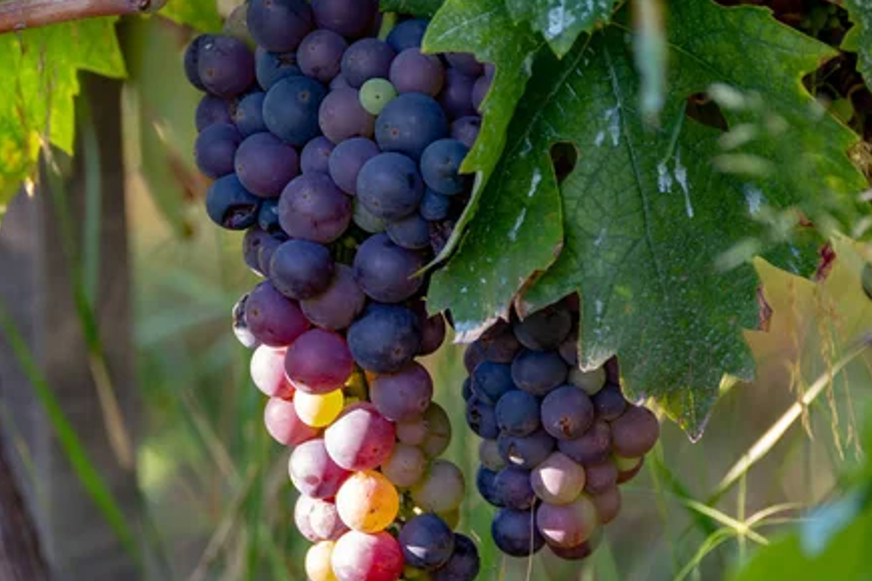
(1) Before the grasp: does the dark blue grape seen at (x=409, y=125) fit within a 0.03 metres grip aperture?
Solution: yes
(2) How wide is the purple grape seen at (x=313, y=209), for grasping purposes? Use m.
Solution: 0.017
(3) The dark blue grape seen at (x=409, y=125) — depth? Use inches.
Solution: 18.8
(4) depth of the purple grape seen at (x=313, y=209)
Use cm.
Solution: 48.4
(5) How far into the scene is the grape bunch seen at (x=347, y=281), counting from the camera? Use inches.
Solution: 19.3
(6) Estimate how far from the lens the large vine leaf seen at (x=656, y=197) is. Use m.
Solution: 0.488
